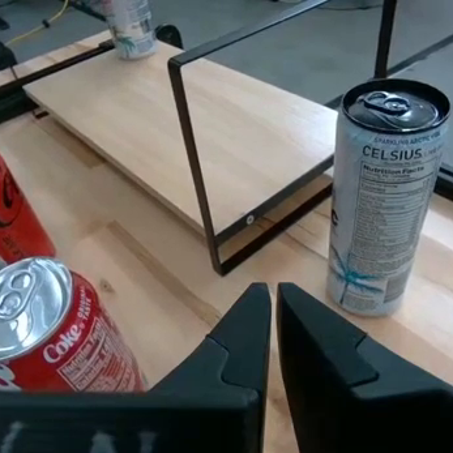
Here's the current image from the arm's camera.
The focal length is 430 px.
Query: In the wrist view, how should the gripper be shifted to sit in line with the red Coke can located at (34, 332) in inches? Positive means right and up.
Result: [-3.9, -1.9]
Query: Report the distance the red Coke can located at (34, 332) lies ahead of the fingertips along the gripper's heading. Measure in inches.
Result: 2.3
